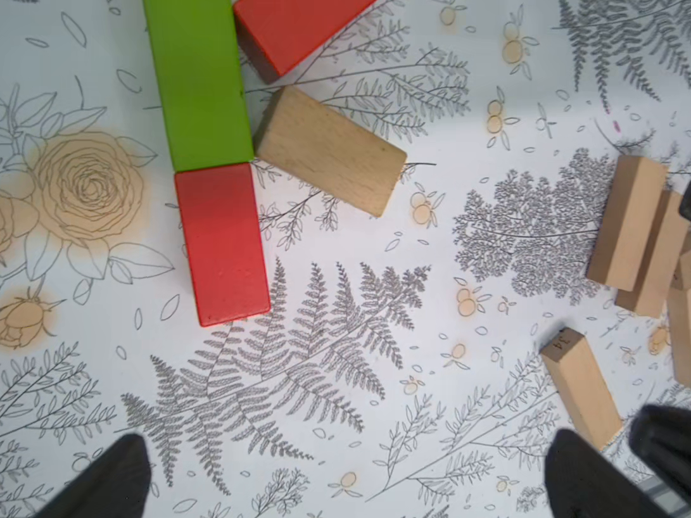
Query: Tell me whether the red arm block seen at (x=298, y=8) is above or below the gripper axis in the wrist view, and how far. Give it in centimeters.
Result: up: 7.9 cm
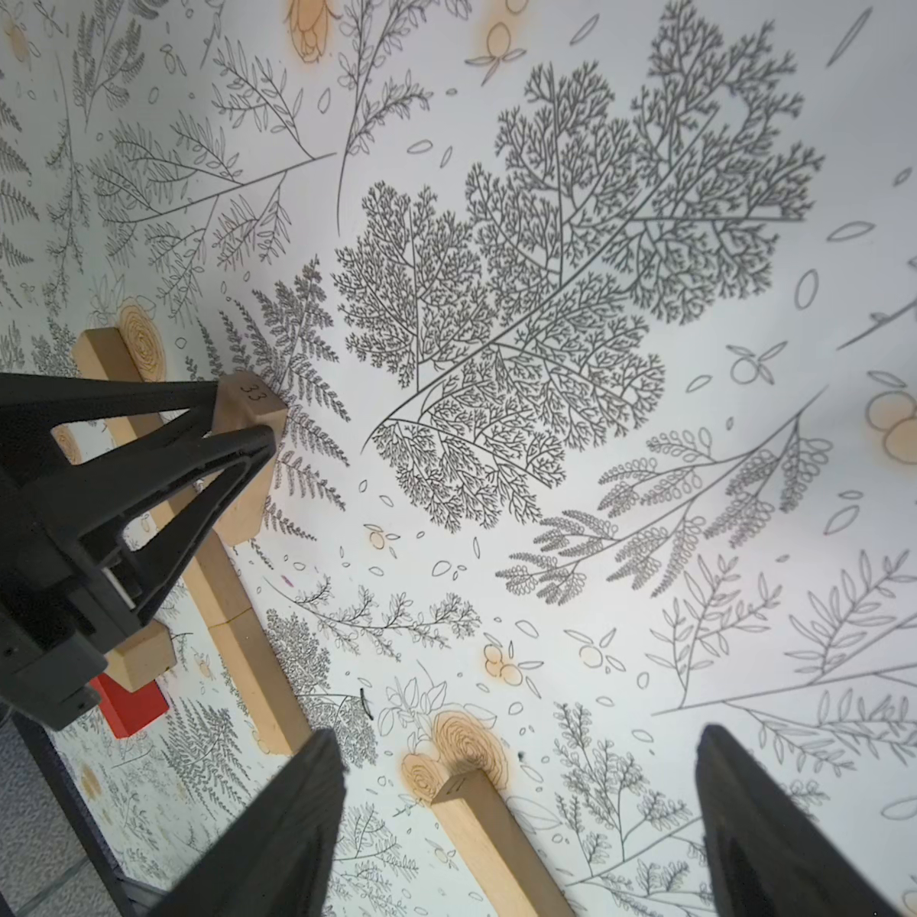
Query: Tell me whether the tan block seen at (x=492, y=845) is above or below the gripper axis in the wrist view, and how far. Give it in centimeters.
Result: down: 13.3 cm
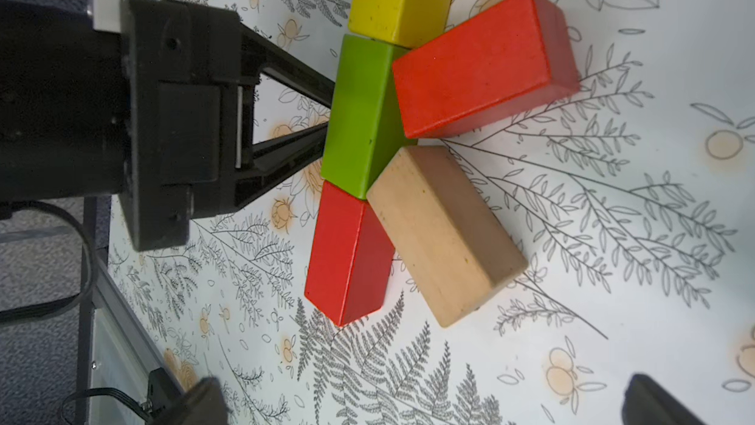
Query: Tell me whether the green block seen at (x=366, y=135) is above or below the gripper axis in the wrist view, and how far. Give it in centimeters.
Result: up: 2.2 cm
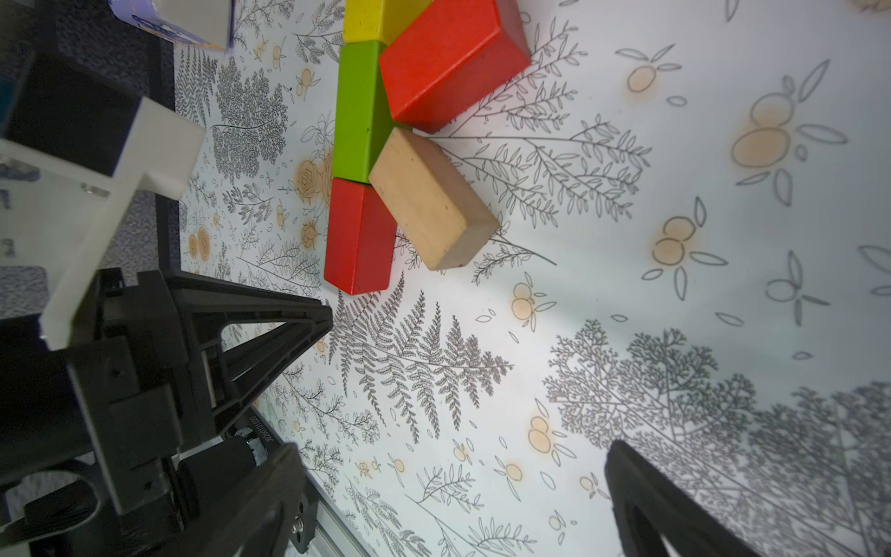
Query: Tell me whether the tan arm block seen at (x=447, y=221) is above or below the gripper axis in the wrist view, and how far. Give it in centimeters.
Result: up: 4.9 cm
